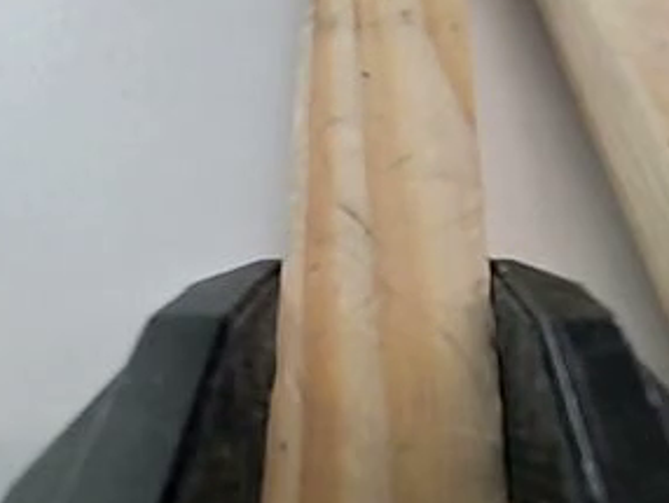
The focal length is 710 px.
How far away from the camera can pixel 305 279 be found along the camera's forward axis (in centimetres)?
9.5

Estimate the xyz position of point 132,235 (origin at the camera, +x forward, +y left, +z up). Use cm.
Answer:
(11.6, 3.2, 0.3)

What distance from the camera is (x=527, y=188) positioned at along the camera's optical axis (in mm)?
121

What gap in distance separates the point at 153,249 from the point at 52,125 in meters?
0.031

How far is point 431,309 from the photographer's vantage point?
91 mm

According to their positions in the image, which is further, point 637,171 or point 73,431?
point 637,171

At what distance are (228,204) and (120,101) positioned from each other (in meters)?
0.029

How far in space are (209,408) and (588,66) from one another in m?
0.082

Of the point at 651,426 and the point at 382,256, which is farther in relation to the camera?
the point at 382,256

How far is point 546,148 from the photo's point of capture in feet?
0.405

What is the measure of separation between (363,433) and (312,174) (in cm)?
3.8

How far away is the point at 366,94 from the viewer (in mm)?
107

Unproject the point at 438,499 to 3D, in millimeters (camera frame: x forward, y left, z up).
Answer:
(82, -12, -28)

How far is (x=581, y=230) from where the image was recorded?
0.116m

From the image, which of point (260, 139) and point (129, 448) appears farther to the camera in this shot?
point (260, 139)

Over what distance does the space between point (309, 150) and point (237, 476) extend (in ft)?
0.160

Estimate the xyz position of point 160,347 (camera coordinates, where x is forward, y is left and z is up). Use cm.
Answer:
(7.2, 1.7, -1.0)

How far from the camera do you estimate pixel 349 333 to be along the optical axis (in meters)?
0.091

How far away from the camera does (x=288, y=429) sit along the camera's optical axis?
0.283ft

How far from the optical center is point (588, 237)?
11.6 cm

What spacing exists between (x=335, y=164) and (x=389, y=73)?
1.8 centimetres
